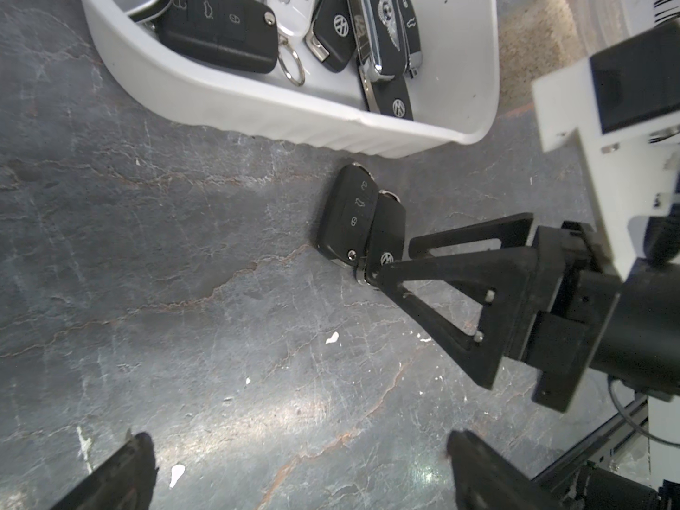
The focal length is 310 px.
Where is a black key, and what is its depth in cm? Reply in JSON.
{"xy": [343, 230], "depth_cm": 20.4}
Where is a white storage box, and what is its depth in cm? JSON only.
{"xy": [198, 95], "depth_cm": 12.1}
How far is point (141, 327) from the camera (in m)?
0.158
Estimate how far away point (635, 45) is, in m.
0.118
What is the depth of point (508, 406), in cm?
33.5
